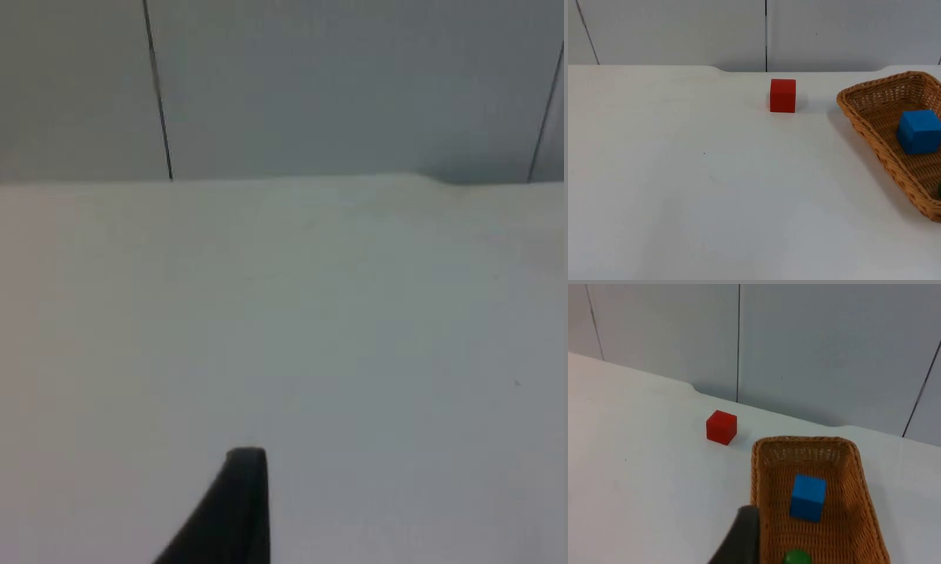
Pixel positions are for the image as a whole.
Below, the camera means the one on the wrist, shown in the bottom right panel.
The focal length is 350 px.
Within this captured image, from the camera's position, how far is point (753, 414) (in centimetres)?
82.3

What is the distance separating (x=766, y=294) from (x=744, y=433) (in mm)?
283

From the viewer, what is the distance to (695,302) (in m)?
0.77

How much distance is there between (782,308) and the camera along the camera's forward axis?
69.9 cm

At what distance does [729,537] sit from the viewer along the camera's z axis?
93 millimetres

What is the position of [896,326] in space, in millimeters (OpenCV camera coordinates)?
(254, -192, 639)

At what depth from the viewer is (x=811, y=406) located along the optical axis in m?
0.82

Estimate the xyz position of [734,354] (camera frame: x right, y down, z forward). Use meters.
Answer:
(-0.044, -0.183, 0.813)

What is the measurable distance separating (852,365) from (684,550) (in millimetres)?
470

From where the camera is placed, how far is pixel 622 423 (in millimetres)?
777

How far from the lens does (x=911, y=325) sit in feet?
2.06

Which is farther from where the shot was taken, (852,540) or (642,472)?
(642,472)

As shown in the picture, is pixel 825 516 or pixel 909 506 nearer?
pixel 825 516

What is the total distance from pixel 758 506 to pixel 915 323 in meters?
0.42

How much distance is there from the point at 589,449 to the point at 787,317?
0.47 metres

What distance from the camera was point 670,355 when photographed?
2.918 ft

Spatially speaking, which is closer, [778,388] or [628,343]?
[778,388]
